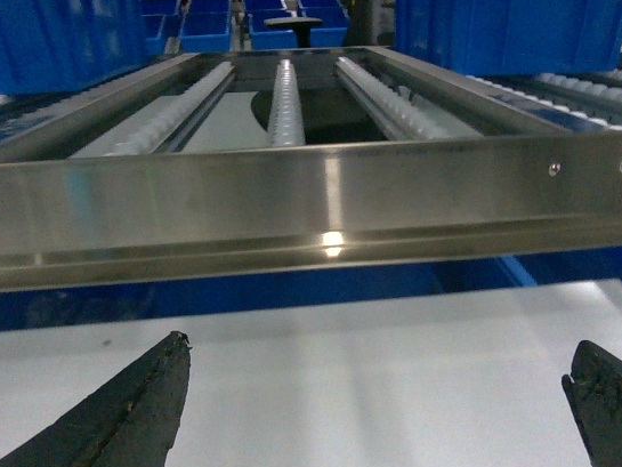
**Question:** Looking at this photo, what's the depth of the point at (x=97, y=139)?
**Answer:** Depth: 560mm.

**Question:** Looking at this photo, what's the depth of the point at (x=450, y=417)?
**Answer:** Depth: 332mm.

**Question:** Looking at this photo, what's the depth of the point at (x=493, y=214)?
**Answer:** Depth: 349mm.

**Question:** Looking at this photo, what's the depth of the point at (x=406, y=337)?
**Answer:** Depth: 399mm.

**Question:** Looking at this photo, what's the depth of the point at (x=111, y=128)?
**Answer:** Depth: 607mm.

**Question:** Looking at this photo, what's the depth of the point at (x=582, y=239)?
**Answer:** Depth: 366mm.

